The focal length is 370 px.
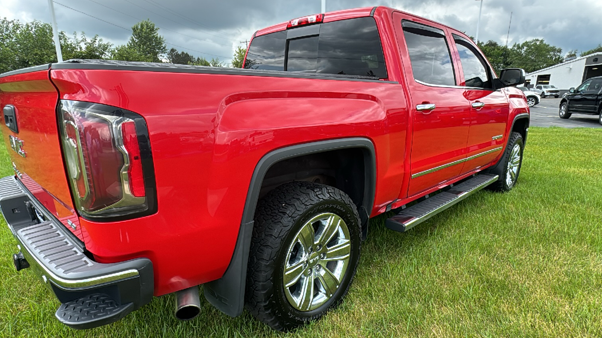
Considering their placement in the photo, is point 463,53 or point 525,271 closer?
point 525,271

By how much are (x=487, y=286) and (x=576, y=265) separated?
0.86 meters

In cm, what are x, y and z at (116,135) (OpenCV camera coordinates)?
(-63, -11, 125)

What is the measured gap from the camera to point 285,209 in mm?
1874

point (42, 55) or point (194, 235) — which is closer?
point (194, 235)

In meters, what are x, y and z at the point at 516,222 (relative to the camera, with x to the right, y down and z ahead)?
(2.13, 0.53, 3.66)

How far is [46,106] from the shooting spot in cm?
146

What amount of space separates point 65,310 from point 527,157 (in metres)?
7.89

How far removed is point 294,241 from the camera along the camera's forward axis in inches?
74.7

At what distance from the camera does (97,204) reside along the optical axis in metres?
1.29

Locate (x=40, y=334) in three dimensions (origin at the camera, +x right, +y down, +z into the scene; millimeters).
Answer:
(-1451, 925, 1972)

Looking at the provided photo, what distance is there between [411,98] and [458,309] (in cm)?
141

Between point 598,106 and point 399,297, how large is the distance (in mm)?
16330

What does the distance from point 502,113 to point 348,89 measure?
2744mm

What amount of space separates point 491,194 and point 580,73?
57.9m

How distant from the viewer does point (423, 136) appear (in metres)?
2.73

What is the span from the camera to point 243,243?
1673 mm

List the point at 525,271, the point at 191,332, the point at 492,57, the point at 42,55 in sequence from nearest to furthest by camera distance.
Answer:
the point at 191,332 < the point at 525,271 < the point at 42,55 < the point at 492,57

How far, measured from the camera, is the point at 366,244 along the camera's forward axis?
126 inches

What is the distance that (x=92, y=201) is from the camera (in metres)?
1.30

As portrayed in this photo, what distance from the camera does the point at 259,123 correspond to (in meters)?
1.64

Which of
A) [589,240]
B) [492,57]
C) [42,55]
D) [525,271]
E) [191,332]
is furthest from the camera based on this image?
[492,57]

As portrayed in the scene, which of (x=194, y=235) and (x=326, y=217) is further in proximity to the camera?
(x=326, y=217)
